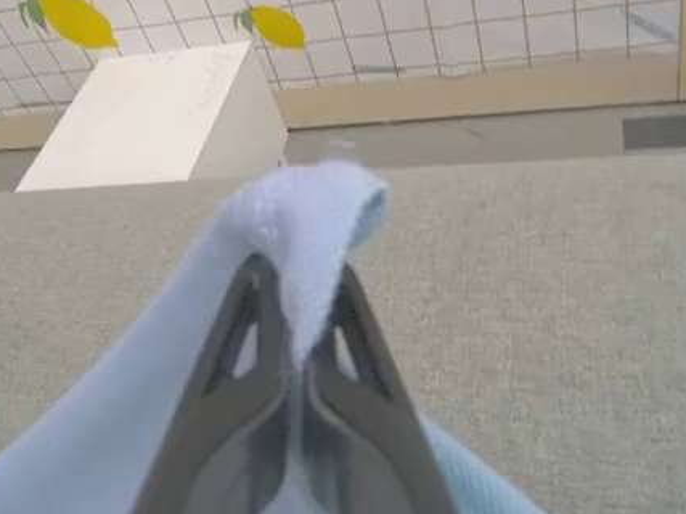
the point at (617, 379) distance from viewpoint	10.9 in
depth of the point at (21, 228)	16.7 in
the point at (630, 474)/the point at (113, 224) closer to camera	the point at (630, 474)
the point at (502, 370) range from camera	11.4 in
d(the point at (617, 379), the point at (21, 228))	12.3 in
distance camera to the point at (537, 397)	10.9 in
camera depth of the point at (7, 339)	14.1 in
